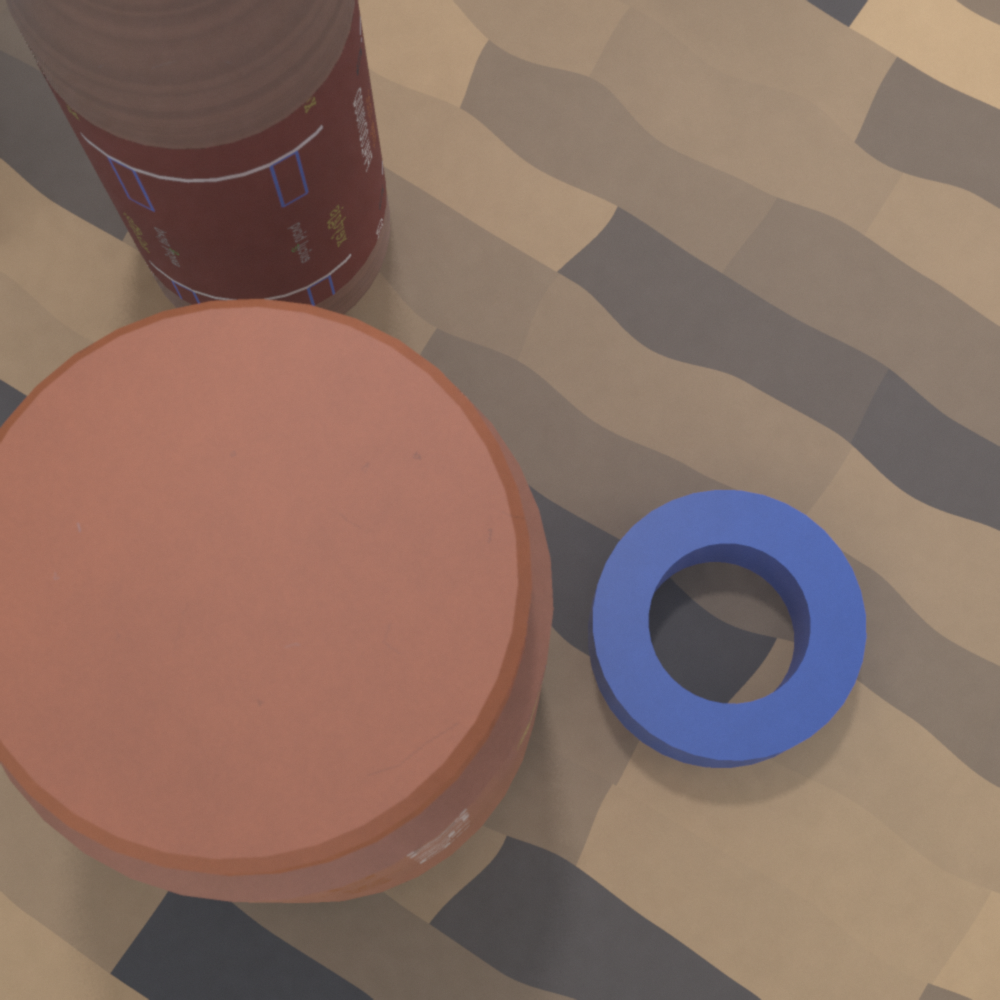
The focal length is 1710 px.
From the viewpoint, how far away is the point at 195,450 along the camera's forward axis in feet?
0.796

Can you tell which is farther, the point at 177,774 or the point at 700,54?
the point at 700,54

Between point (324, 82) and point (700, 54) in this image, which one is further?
point (700, 54)

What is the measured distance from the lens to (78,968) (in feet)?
1.112

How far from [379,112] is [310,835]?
0.201 metres

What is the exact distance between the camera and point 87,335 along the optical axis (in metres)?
0.370

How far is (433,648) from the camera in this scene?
9.30 inches

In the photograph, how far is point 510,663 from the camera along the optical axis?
237 millimetres

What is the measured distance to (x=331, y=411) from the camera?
244 millimetres

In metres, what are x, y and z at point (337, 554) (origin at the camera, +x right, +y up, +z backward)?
(-0.023, -0.008, -0.239)

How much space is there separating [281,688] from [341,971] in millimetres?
124

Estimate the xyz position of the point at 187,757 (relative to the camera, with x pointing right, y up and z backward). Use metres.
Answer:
(-0.043, -0.035, -0.233)

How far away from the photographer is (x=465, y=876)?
343 millimetres

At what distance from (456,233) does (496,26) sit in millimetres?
51

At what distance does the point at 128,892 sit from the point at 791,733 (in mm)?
136

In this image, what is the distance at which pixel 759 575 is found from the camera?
357 mm

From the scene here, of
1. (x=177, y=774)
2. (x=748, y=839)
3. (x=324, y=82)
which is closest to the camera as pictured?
(x=177, y=774)

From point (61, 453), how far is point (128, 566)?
19 mm

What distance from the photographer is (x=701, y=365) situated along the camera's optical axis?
368 millimetres

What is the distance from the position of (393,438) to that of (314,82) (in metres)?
0.068

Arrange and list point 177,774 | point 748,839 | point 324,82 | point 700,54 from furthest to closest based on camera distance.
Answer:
point 700,54 > point 748,839 > point 324,82 > point 177,774

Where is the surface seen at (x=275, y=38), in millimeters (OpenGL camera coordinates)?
(-34, 70, -257)
